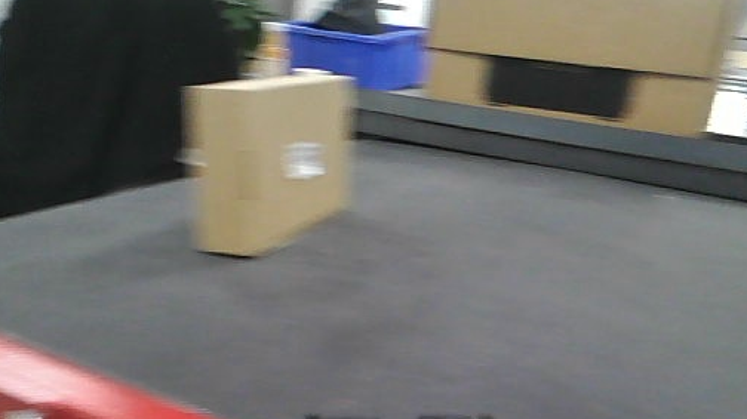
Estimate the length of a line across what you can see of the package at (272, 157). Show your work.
Physical size ≈ 15.6 cm
Edges: (268, 78), (278, 245)
Apparent size = √((278 - 268)² + (245 - 78)²) = 167 px
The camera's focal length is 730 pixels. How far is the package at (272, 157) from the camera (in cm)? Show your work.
Depth = focal length × physical size / apparent size = 730 × 15.6 / 167 = 68.2 cm
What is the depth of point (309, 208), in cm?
74.8
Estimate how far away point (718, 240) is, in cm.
86.7
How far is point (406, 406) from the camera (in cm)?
44.1
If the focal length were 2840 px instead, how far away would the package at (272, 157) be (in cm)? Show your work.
Depth = focal length × physical size / apparent size = 2840 × 15.6 / 167 = 265.3 cm
